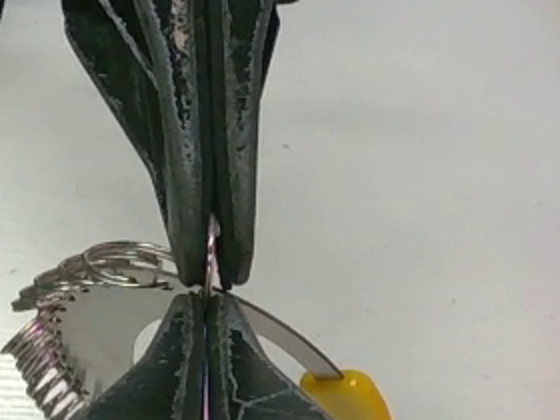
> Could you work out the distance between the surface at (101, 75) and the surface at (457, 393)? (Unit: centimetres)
29.6
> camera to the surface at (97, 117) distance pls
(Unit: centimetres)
43.8
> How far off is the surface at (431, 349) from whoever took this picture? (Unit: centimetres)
41.4
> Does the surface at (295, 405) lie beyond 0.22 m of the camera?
nope
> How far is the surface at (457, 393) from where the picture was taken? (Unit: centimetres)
40.6
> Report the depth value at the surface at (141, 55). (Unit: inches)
6.1
